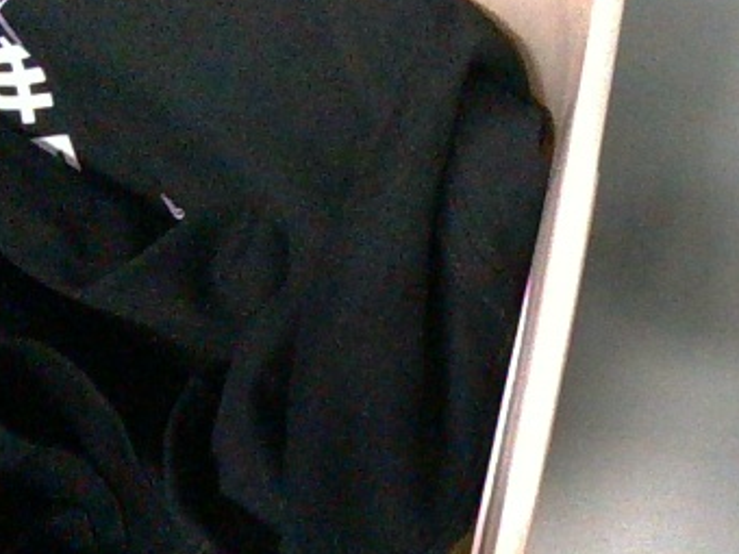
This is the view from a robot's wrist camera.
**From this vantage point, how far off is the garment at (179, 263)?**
0.279 m.

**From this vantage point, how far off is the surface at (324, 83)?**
0.246 m.

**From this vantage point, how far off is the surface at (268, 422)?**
0.230 m.

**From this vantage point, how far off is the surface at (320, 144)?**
0.245 m.

